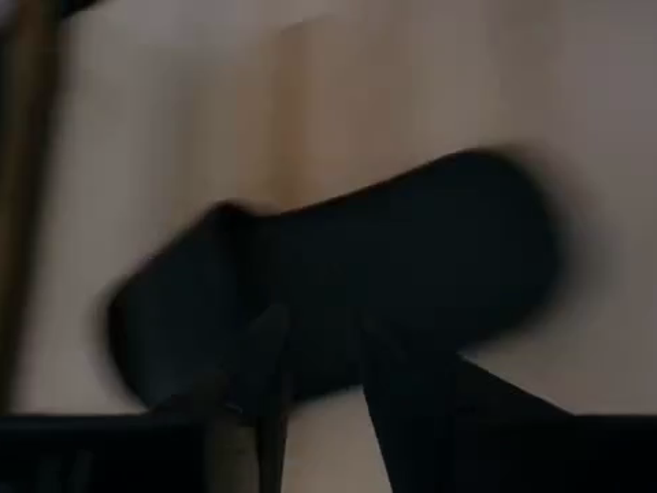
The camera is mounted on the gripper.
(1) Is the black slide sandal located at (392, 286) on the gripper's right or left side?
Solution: Right
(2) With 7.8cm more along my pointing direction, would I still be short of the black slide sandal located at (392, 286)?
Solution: Yes
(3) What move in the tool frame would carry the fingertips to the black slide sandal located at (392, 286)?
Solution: Right: 4.2cm, then down: 3.5cm, then forward: 10.0cm
